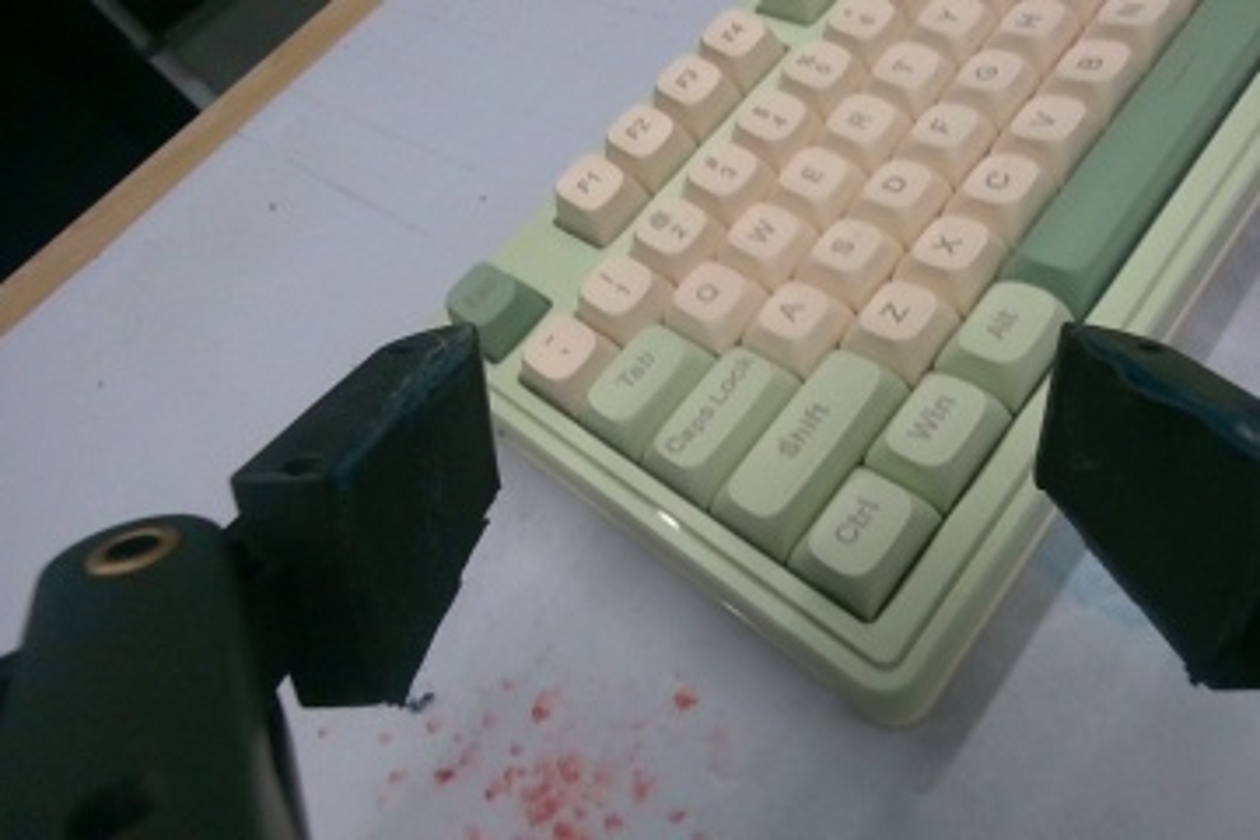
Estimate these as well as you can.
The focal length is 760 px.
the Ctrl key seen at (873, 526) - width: 0.016 meters.
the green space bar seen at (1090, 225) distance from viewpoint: 0.146 meters.
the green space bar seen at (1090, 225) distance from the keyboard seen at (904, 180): 0.039 meters.
